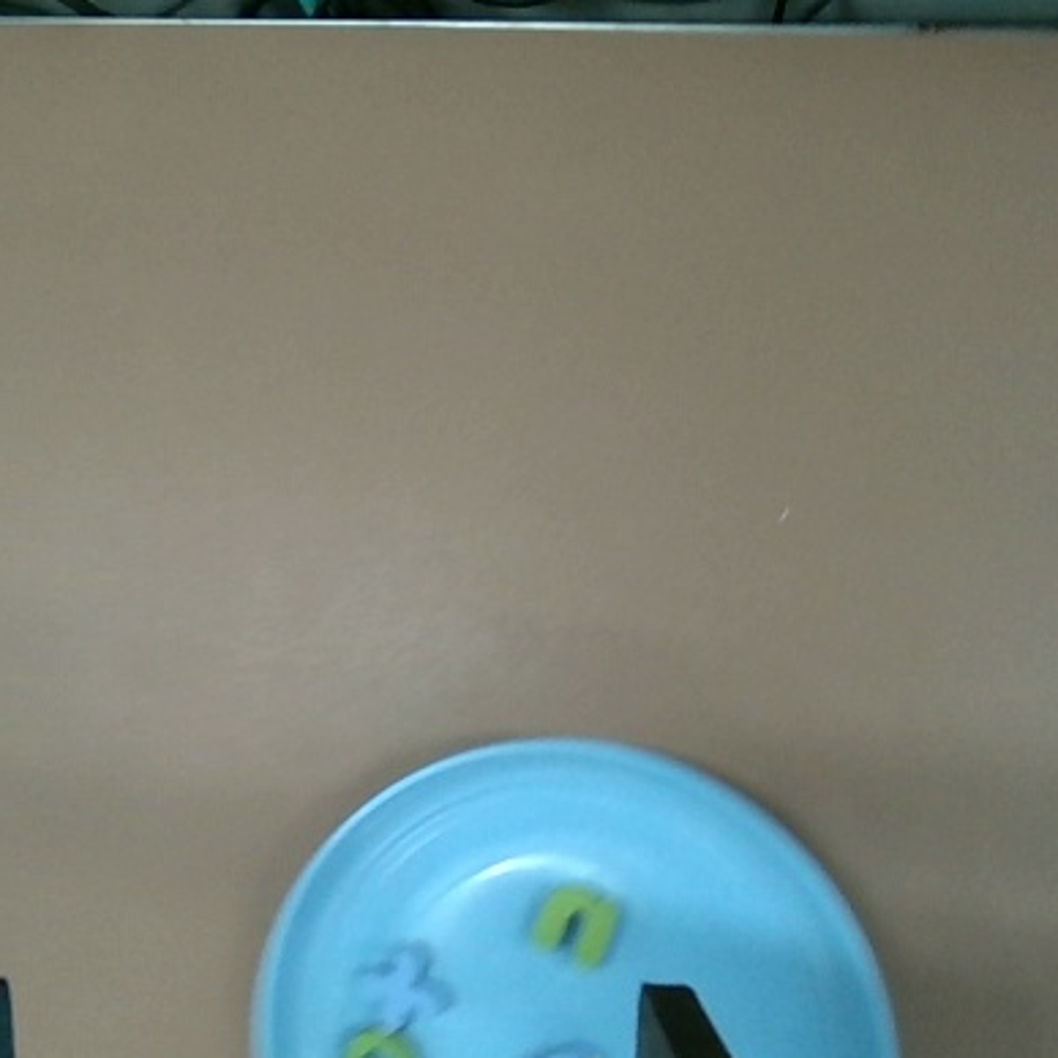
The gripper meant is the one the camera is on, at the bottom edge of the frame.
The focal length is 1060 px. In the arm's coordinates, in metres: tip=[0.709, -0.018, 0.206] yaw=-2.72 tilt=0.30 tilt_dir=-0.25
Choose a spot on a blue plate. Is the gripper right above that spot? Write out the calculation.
Blue plate: at (464, 950)
Spot straight below the gripper: (504, 880)
Gap right in the picture: about -0.015 m
Gap up in the picture: about -0.024 m
Picture right, in the arm's axes = (cos(yaw), sin(yaw)) = (cos(-2.72), sin(-2.72)) = (-0.912, -0.409)
Picture up, in the arm's axes = (-sin(yaw), cos(yaw)) = (0.409, -0.912)
Move = gap right * picture right + gap up * picture up = -0.015 * (-0.912, -0.409) + (-0.024) * (0.409, -0.912) = (0.004, 0.028) m
Goal = tip + move = (0.709, -0.018) + (0.004, 0.028) = (0.713, 0.010) m
Length of the move = sqrt(0.004^2 + 0.028^2) = 0.028 m
Lined up (within 0.02 m)? 0.028 >= 0.02, so no
